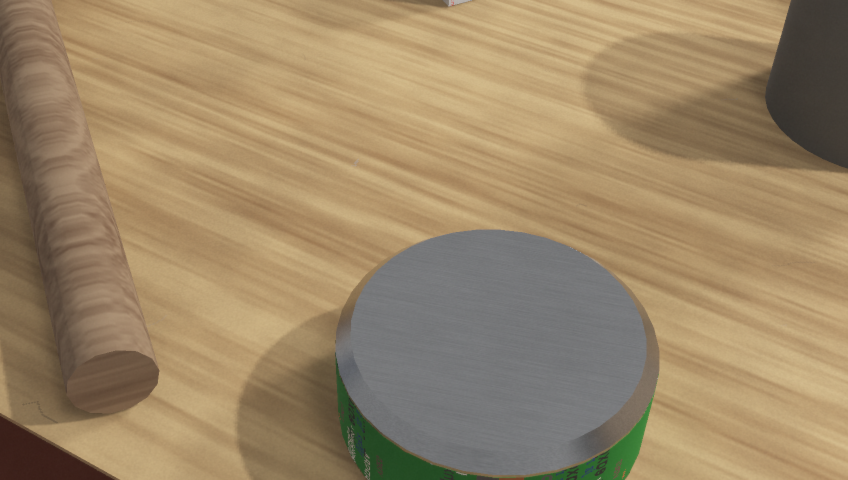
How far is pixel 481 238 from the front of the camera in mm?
312

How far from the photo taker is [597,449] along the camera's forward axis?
0.263 meters

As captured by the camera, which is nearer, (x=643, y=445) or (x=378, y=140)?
(x=643, y=445)

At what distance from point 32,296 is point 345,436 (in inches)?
4.55

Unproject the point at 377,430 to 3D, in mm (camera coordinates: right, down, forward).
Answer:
(-11, 46, 268)

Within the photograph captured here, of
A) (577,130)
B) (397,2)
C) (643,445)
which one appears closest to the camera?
(643,445)

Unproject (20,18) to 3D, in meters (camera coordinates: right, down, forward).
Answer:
(-0.150, -0.082, 0.407)

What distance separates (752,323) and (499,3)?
19.6 cm

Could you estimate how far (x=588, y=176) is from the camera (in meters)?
0.387

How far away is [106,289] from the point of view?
0.308 metres

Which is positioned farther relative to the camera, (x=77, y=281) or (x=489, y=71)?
(x=489, y=71)

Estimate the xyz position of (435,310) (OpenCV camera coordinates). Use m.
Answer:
(0.003, 0.019, 0.291)

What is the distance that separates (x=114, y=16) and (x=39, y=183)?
0.449ft

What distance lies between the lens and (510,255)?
0.307m

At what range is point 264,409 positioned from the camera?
1.016ft

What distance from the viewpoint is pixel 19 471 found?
3.536ft

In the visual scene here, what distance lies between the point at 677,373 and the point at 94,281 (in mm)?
170

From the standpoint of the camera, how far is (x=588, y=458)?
26.2cm

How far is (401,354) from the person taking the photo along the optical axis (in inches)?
11.01

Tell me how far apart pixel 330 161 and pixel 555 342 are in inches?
5.41

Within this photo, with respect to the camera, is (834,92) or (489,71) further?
(489,71)

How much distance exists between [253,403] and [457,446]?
7.6 cm

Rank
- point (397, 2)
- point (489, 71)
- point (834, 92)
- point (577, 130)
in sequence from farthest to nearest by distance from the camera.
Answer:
point (397, 2) → point (489, 71) → point (577, 130) → point (834, 92)
